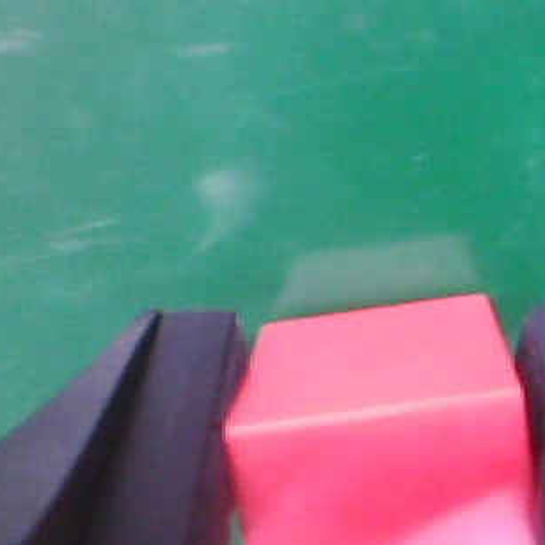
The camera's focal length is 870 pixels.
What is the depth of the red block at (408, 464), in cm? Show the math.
Real size: about 3.4 cm
Opposite edges: (237, 486), (528, 450)
Size in the image = sqrt((528 - 237)^2 + (486 - 450)^2) = 293 px
Depth = focal length * real size / size in the image = 870 * 3.4 / 293 = 10.1 cm
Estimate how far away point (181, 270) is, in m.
0.150
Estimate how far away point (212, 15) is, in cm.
14.2
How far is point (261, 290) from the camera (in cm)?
15.1
